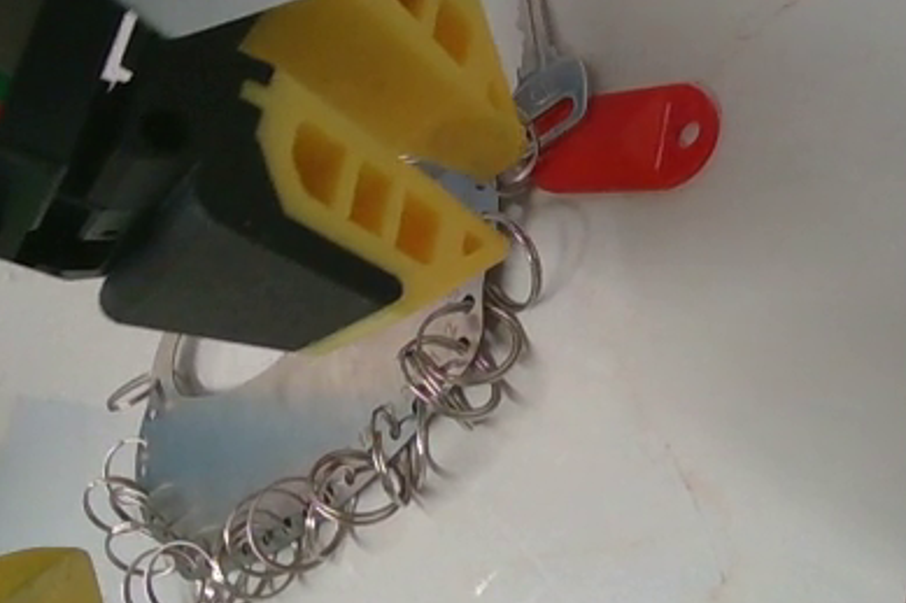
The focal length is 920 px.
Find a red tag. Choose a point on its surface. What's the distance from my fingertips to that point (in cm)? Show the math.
Where the fingertips would meet: at (502, 595), depth ≈ 9.4 cm
Red tag: at (641, 138), depth ≈ 18.9 cm
Ahead = object depth − fingertip depth = 18.9 − 9.4 = 9.5 cm
Right of the fingertips ≈ 3.0 cm
Down from the fingertips ≈ -6.0 cm
Total distance = √(ahead² + right² + down²) = √(9.5² + 3.0² + (-6.0)²) = 11.6 cm
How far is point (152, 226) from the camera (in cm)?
13.3
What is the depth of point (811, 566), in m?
0.145
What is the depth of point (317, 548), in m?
0.233
